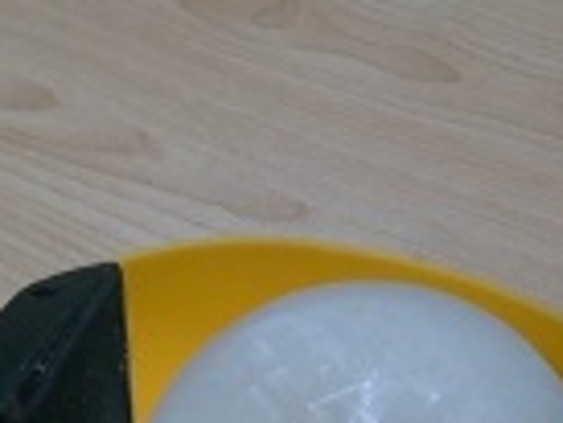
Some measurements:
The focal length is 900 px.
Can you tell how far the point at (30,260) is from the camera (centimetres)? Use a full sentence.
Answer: Looking through the camera, the point at (30,260) is about 22.4 cm away.
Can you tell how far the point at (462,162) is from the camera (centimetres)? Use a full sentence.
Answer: Looking through the camera, the point at (462,162) is about 22.5 cm away.
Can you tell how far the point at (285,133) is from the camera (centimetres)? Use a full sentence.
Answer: Looking through the camera, the point at (285,133) is about 23.9 cm away.
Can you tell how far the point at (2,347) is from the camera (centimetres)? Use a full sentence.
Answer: Looking through the camera, the point at (2,347) is about 8.2 cm away.
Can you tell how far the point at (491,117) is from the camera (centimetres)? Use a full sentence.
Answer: Looking through the camera, the point at (491,117) is about 23.2 cm away.
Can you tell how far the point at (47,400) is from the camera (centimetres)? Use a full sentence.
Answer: Looking through the camera, the point at (47,400) is about 7.7 cm away.
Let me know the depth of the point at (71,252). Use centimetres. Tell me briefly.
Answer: The depth at the point at (71,252) is 22.4 cm.
